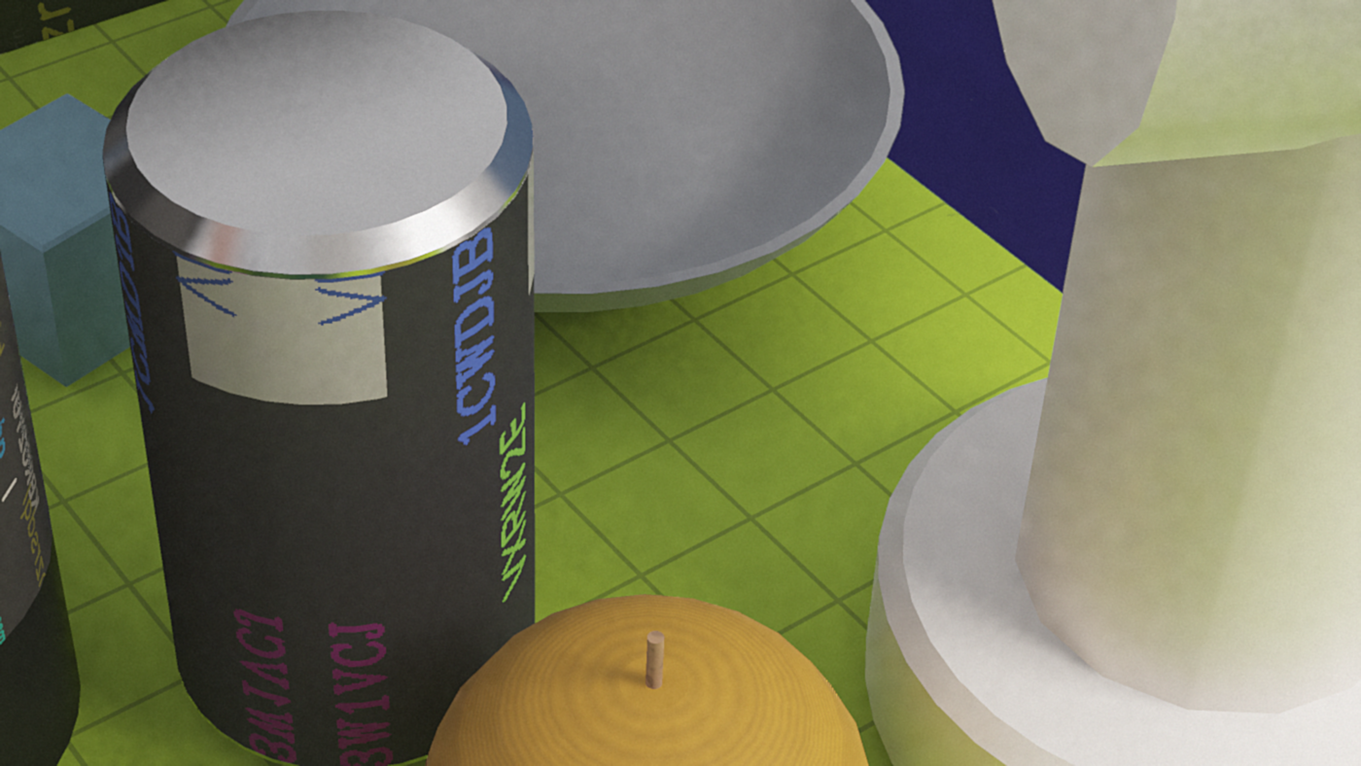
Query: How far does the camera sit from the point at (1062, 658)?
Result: 42.6 centimetres
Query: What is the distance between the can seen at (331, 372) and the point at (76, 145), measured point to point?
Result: 16.4 centimetres
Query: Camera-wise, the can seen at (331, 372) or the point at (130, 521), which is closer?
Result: the can seen at (331, 372)
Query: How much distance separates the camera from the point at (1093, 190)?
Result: 38.3 centimetres
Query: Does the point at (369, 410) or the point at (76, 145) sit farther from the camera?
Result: the point at (76, 145)
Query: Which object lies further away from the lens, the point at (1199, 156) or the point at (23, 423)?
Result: the point at (23, 423)
